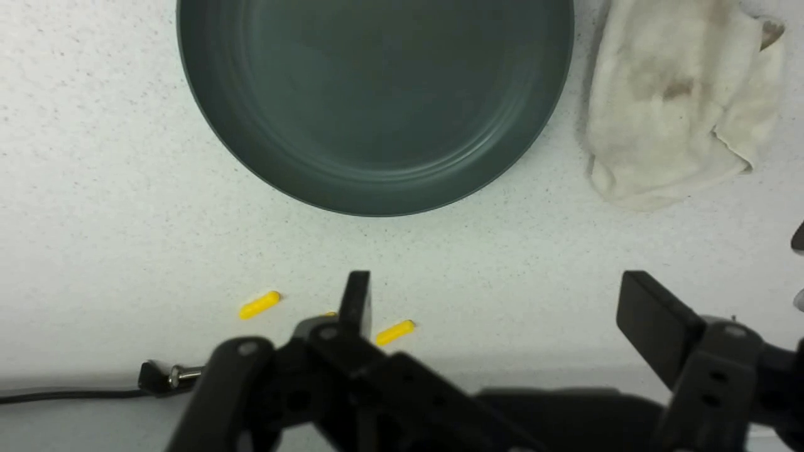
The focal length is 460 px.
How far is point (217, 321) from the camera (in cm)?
54.3
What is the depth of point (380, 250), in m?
0.470
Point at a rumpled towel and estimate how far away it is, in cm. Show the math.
Location: (672, 107)
Opposite edges: (588, 105), (779, 105)
Size in the image = 779 − 588 = 191 px
Physical size ≈ 15.6 cm
Distance = focal length × physical size / size in the image = 460 × 15.6 / 191 = 37.6 cm
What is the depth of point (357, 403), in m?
0.097
